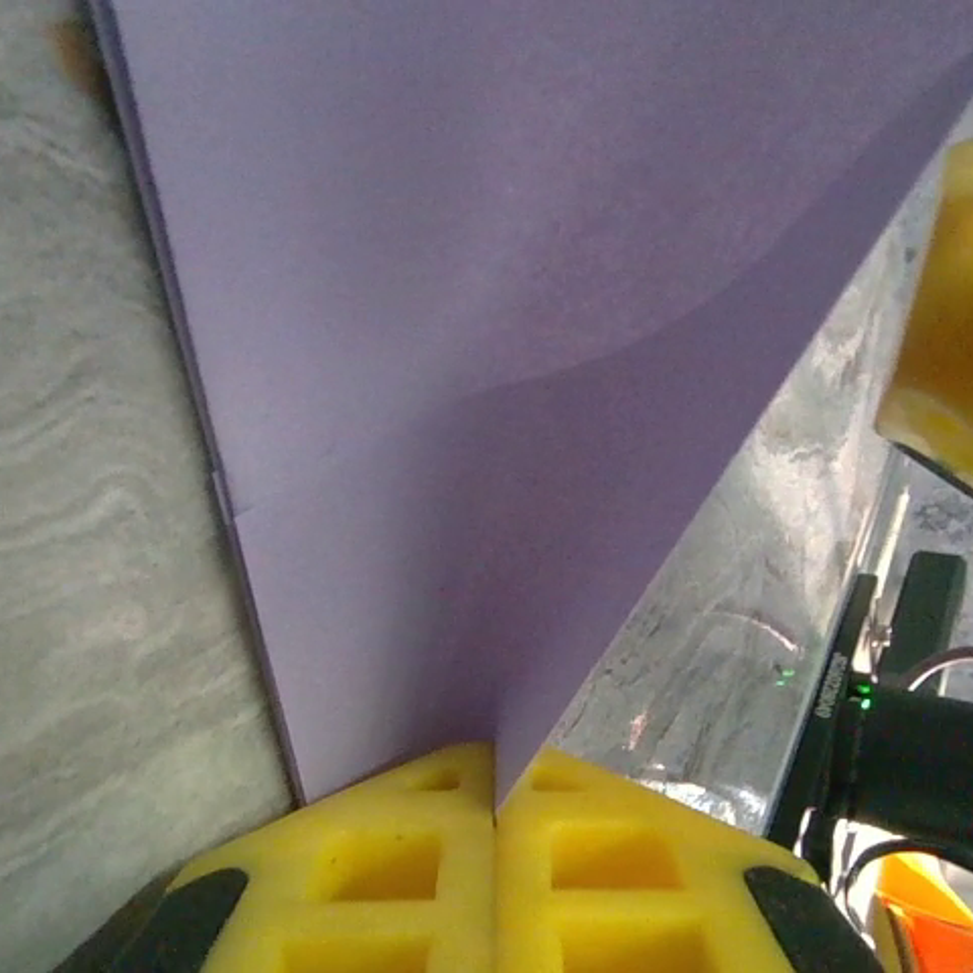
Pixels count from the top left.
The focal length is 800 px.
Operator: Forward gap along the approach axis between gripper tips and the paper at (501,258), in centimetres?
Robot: 1.8cm
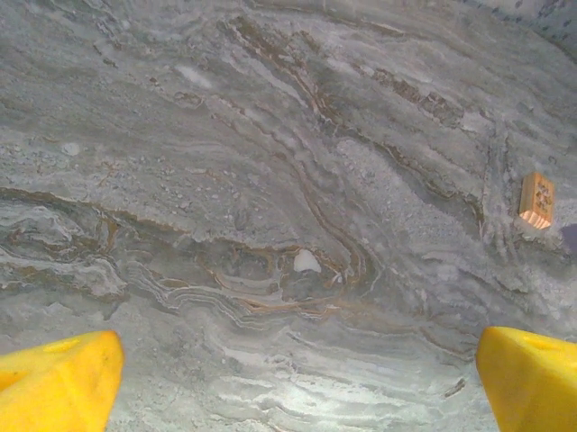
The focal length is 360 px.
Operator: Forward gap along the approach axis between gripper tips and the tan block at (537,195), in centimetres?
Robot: 28.1cm
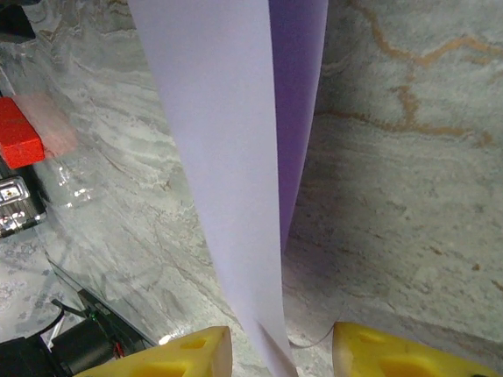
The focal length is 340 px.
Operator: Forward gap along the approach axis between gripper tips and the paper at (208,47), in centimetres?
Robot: 4.8cm
